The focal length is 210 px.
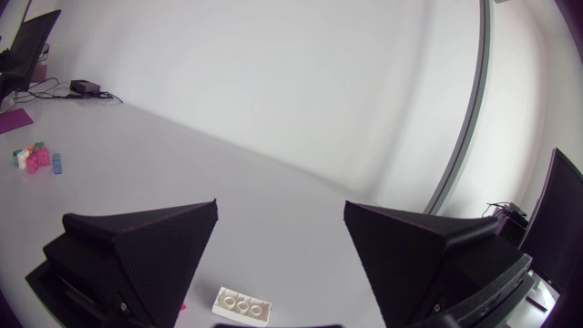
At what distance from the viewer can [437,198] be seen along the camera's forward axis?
1.853ft

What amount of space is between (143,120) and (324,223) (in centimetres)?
74.7

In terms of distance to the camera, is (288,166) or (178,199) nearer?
(178,199)

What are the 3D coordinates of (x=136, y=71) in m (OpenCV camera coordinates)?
(-0.723, -0.401, 0.768)

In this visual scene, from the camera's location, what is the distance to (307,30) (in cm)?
68.5

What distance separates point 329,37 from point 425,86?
0.45 meters

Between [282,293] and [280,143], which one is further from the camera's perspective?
[280,143]

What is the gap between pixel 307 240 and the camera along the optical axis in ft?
1.26

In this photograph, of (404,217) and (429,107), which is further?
(429,107)

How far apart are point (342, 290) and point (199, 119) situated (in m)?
0.78

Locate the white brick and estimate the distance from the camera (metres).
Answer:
(240, 305), 0.186 metres

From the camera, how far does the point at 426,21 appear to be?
608mm

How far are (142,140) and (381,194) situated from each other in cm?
92.4

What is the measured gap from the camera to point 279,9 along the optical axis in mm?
670

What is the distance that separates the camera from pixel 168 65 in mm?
753

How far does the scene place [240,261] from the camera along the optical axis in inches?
10.99

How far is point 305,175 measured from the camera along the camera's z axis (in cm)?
74.9

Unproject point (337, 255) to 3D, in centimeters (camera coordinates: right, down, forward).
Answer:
(10.5, 20.0, 36.3)
